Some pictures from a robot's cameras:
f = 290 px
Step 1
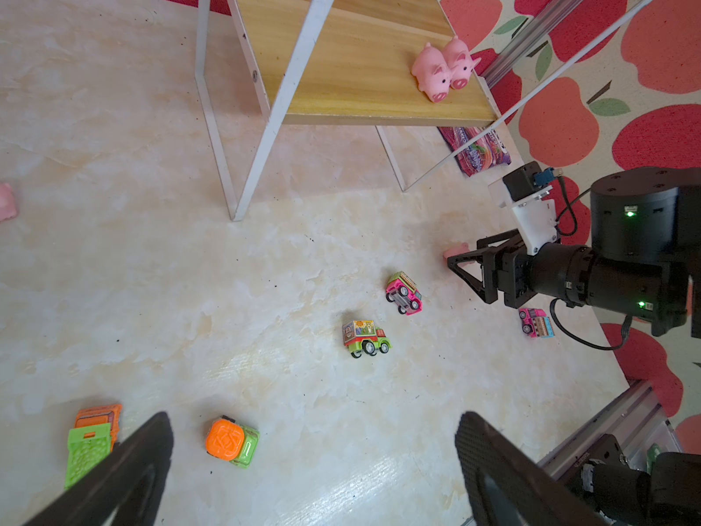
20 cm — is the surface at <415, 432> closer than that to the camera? nope
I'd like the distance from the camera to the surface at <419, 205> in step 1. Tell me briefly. It's 50.6 cm away.
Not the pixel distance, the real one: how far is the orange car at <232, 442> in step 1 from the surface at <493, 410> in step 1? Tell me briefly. I get 36.5 cm.
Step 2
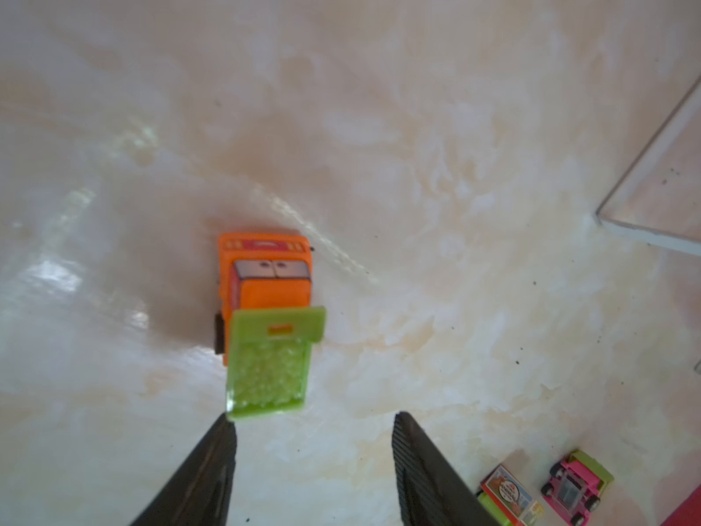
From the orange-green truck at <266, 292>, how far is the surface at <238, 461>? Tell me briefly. My estimate is 9.5 cm.
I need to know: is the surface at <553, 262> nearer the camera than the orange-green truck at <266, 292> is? nope
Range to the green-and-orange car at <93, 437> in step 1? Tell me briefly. 19.7 cm, roughly.
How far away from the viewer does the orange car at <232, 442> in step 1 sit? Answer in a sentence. The camera is 23.9 cm from the orange car at <232, 442> in step 1.
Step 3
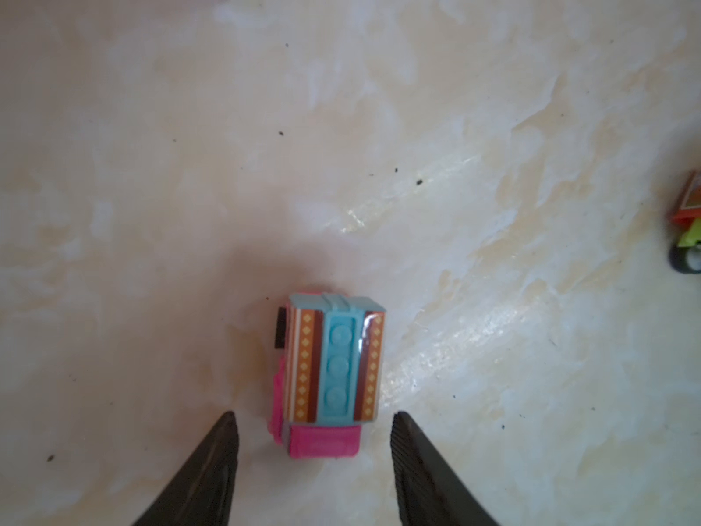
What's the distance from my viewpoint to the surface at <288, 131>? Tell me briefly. About 10.0 cm from the camera.
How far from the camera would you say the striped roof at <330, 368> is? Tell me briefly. I'd estimate 8.0 cm.
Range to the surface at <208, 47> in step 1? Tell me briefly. Close to 39.3 cm.
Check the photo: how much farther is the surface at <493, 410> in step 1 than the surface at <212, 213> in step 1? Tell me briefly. That's about 12.1 cm.
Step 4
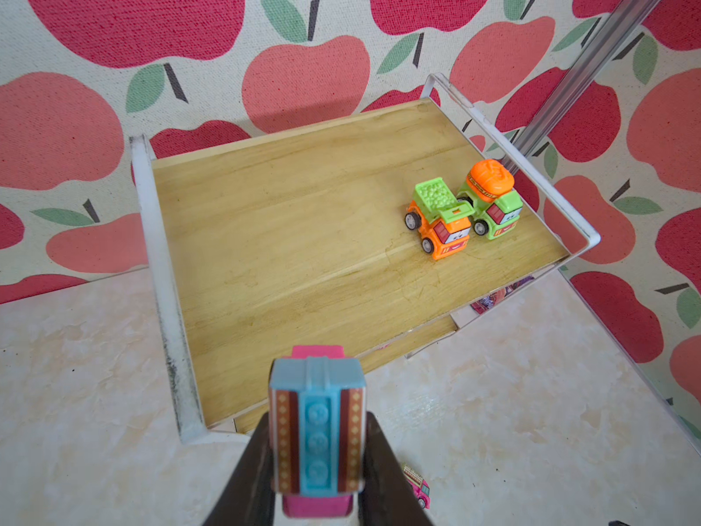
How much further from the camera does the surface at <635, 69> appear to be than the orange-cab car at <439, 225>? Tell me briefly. About 34.0 cm.
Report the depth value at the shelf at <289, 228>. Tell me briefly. Approximately 21.7 cm.
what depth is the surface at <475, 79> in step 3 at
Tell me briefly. It's about 11.2 cm away.
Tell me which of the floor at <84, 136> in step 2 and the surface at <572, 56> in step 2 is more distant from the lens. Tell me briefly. It's the surface at <572, 56> in step 2.
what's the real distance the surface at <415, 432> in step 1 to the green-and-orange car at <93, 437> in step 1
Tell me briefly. About 32.3 cm.
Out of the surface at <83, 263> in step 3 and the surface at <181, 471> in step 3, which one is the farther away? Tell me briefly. The surface at <83, 263> in step 3 is further.
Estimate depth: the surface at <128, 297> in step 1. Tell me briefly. Around 25.9 cm.
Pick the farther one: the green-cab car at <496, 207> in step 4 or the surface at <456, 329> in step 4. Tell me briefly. The more distant is the surface at <456, 329> in step 4.
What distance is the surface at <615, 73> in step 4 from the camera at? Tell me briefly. The depth is 57.4 cm.
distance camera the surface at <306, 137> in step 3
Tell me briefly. I'd say 10.1 cm.
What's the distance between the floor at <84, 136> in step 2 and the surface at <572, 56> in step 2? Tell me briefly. The distance is about 17.5 cm.
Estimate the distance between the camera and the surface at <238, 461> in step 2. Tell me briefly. I'd say 13.0 cm.
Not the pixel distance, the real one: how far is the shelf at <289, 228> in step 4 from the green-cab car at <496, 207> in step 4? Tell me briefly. Around 15.2 cm.
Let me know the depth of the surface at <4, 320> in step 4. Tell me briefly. The surface at <4, 320> in step 4 sits about 43.0 cm away.
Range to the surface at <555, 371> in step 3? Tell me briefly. Its depth is about 12.8 cm.
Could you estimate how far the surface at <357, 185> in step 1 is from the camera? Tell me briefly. The surface at <357, 185> in step 1 sits about 44.9 cm away.
